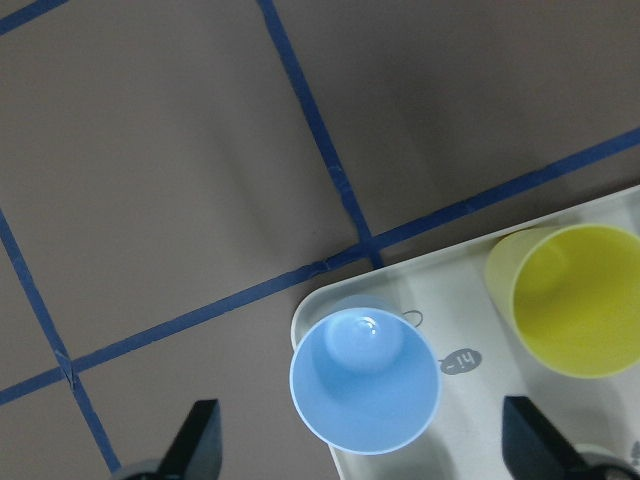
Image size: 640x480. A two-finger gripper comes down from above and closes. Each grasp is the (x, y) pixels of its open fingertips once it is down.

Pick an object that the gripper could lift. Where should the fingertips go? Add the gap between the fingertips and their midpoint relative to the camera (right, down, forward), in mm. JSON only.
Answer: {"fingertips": [[294, 409], [448, 376]], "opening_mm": 89, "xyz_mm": [27, 85, 262]}

